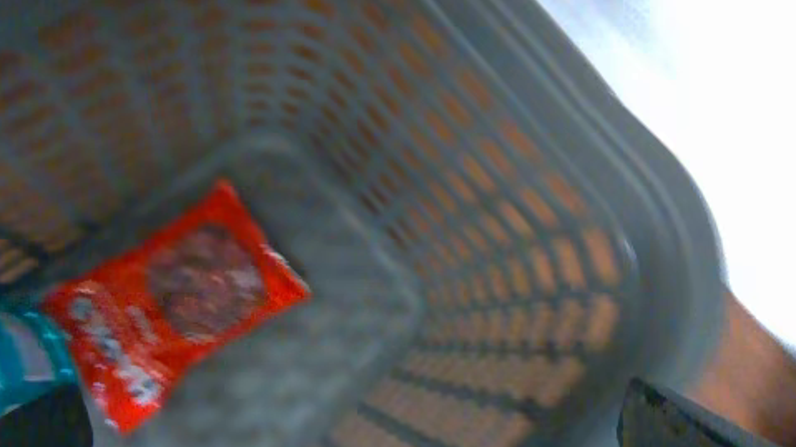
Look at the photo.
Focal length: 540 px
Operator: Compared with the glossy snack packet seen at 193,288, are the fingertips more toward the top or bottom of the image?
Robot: bottom
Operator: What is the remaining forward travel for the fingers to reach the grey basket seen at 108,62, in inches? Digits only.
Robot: 8.5
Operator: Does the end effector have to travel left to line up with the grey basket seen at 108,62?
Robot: yes
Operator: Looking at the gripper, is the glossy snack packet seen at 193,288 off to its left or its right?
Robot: left
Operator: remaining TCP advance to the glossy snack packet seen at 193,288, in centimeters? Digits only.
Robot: 27.5
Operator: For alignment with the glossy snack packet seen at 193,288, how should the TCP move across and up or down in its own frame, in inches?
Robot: 5.0 to the left, then 6.1 down
